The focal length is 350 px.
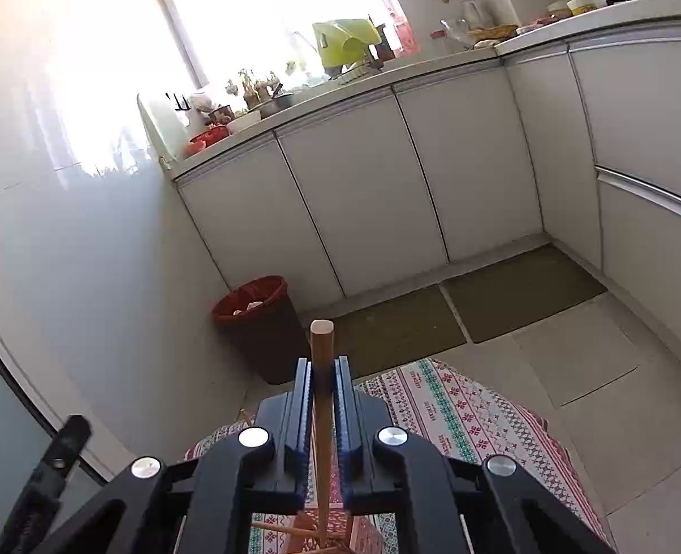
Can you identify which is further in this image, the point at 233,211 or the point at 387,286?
the point at 387,286

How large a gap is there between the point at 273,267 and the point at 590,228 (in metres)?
1.058

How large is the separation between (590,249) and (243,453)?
3.635ft

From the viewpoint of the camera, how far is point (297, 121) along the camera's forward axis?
3.319ft

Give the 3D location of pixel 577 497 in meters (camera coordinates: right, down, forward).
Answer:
(0.277, 0.249, 0.268)

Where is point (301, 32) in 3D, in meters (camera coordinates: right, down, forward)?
(-0.174, -1.206, 1.400)

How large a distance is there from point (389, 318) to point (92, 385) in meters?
0.948

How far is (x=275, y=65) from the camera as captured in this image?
1.472 meters

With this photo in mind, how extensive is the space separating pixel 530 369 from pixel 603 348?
0.217 meters

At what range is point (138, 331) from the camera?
28.16 inches

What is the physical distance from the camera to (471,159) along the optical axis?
1.050 m

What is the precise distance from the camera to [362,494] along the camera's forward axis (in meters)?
0.065

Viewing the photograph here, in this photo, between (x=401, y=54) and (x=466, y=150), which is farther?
(x=401, y=54)

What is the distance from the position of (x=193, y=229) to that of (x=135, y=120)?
1.466 ft

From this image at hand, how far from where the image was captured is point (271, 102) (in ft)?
4.255

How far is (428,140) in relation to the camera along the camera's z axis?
1030mm

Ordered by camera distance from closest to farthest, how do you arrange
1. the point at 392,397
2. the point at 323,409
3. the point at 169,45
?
the point at 323,409 → the point at 392,397 → the point at 169,45

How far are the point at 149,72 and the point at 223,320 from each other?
1.052 meters

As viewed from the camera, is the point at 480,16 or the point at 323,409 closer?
the point at 323,409

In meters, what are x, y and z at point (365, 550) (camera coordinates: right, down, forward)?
(0.029, 0.276, 0.272)

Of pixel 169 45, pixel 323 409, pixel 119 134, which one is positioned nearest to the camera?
pixel 323 409

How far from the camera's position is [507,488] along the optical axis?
0.058 metres

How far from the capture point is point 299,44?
142.7cm
